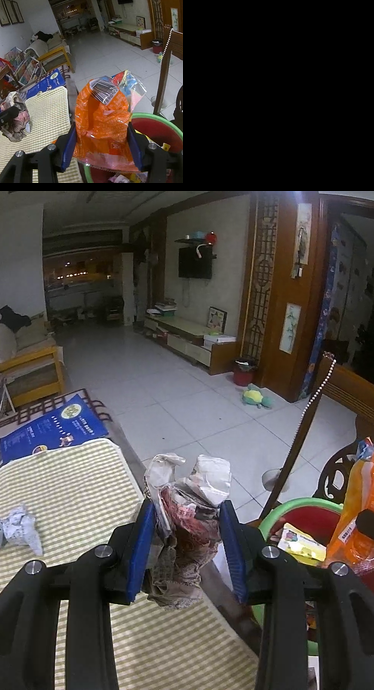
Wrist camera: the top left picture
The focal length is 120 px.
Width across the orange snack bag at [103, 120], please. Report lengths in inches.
Looks like 2.0 in.
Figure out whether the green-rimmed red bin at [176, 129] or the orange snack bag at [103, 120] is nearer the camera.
The orange snack bag, I think.
